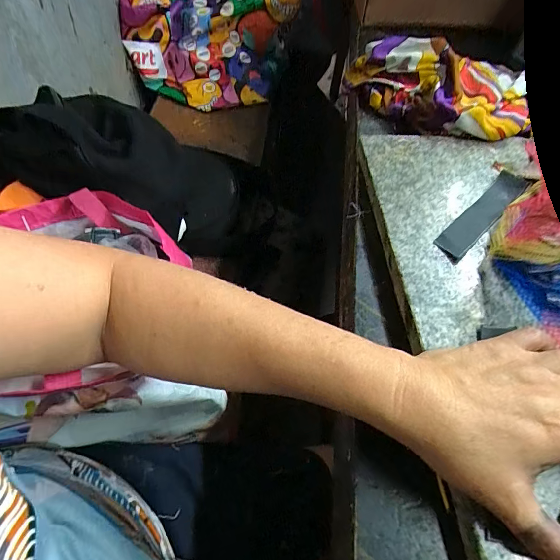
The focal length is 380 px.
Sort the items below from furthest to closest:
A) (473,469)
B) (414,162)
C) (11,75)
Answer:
(11,75) → (414,162) → (473,469)

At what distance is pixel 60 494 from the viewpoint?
279 mm

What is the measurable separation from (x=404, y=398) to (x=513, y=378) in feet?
0.226

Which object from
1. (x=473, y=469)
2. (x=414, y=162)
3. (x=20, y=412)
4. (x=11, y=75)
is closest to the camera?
(x=473, y=469)

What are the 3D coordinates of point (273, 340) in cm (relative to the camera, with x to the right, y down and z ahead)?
(-0.4, 3.7, 23.0)

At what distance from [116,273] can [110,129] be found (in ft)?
1.094

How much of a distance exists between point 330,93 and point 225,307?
109.0cm

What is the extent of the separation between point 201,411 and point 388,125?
0.386 meters

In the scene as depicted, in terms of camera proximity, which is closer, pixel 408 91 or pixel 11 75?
pixel 408 91

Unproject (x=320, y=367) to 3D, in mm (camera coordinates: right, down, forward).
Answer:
(24, 51, 222)

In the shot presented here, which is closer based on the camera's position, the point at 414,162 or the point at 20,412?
the point at 20,412

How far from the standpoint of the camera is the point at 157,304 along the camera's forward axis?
0.242 meters

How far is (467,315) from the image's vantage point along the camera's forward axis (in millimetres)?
287

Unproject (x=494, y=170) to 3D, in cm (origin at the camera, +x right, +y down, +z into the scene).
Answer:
(21.6, -11.0, 37.8)

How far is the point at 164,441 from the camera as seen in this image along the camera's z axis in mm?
399

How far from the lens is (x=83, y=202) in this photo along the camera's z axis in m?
0.451

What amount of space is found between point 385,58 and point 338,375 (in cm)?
41.8

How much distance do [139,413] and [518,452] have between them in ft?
1.076

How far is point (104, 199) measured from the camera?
0.462 meters

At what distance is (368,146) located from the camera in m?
0.389

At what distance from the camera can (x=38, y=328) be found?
0.667ft

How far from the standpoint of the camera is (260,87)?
2.764 feet

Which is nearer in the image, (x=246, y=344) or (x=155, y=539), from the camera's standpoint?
(x=246, y=344)
